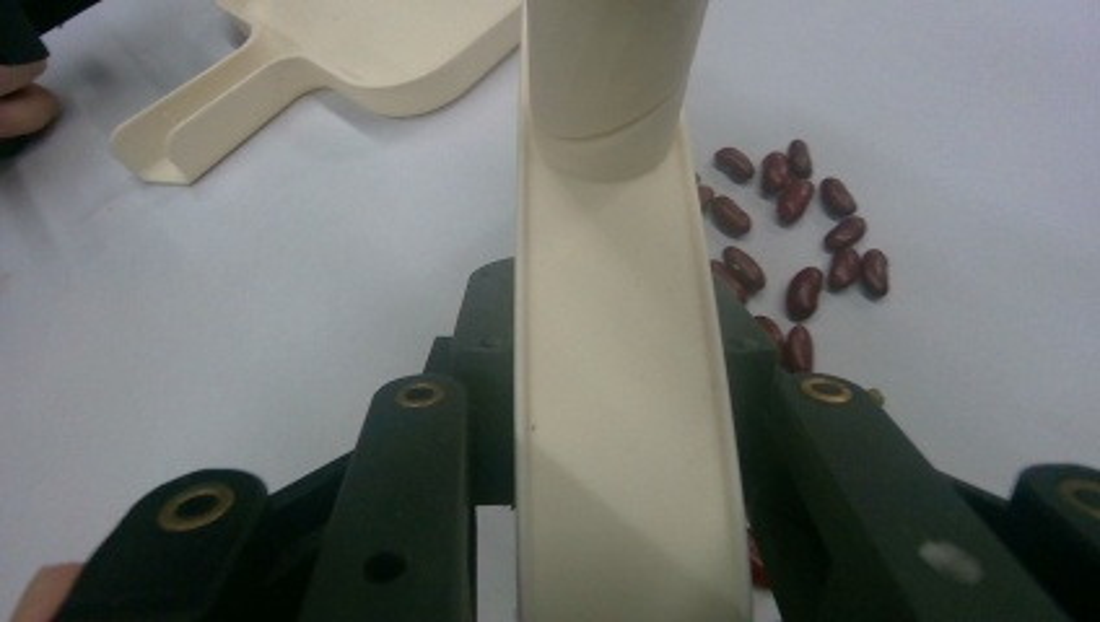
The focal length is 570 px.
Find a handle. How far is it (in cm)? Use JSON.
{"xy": [185, 133], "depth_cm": 22.6}
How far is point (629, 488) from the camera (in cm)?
6.8
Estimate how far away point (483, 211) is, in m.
0.20
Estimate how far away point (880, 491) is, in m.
0.06
